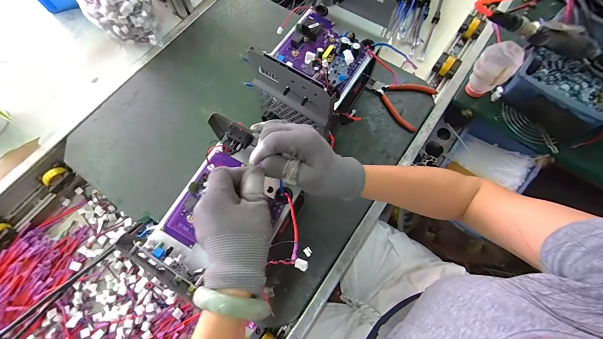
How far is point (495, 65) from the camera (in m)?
0.508
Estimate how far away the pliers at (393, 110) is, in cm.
58.2
